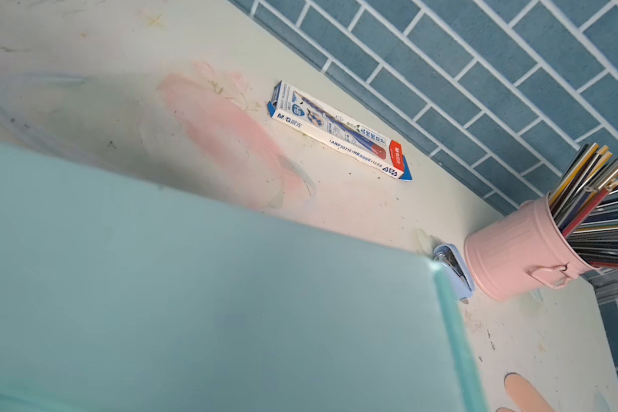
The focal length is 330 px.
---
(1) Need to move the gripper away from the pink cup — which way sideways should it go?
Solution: Left.
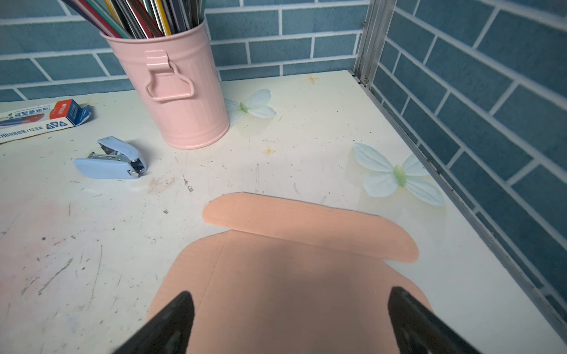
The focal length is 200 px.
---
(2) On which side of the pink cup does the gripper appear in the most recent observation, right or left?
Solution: Right.
